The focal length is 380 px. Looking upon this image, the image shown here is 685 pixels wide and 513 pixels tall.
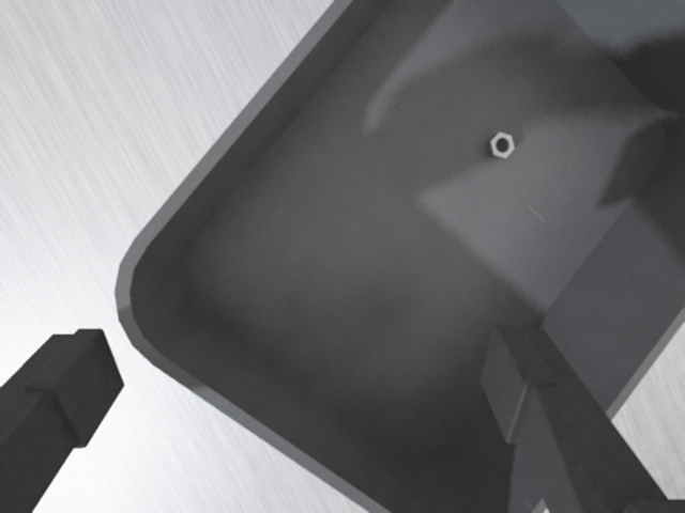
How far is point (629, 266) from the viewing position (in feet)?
0.49

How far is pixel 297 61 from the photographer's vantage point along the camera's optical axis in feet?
0.32

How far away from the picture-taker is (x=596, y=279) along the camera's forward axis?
16.1 centimetres

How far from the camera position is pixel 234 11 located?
146mm

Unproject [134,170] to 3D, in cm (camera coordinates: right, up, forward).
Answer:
(-7.9, 3.3, 14.4)

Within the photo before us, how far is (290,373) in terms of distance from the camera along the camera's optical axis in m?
0.16

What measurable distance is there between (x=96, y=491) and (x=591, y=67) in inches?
10.75

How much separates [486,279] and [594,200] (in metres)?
0.06

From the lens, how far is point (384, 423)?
16.4 centimetres

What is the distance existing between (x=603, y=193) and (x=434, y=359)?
108 millimetres

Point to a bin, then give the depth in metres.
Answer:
(425, 237), 0.161 metres

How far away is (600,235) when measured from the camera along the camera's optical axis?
0.17 metres

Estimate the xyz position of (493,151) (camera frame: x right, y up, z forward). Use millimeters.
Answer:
(63, 44, 158)

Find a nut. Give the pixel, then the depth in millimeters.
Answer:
[505, 144], 161 millimeters

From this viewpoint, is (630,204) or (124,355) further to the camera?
(630,204)

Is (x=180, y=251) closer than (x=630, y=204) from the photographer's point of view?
Yes

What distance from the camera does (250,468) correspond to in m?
0.16

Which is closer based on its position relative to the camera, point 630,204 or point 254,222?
point 254,222

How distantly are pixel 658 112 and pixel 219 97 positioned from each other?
19.5 cm
